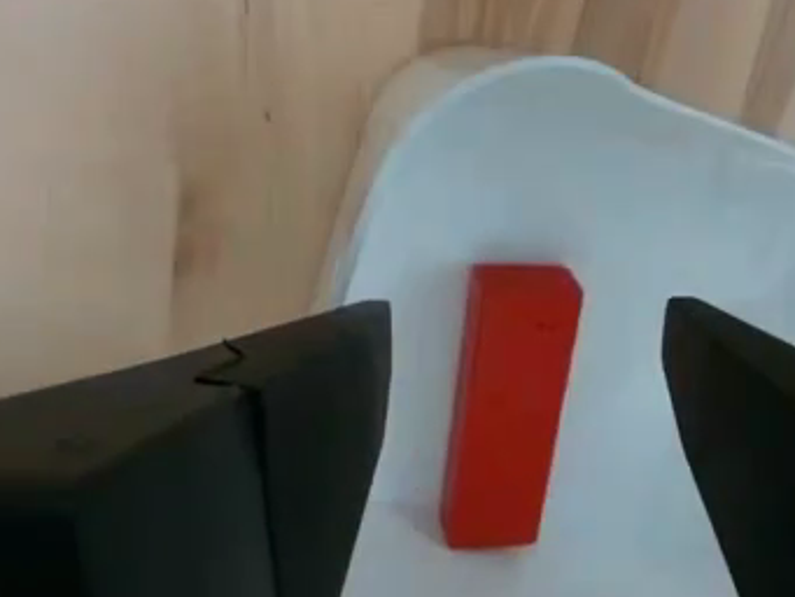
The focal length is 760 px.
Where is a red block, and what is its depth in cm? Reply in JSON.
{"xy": [504, 404], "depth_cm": 19.9}
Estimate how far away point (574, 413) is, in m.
0.22
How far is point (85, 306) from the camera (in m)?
0.18
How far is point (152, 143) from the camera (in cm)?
17.4
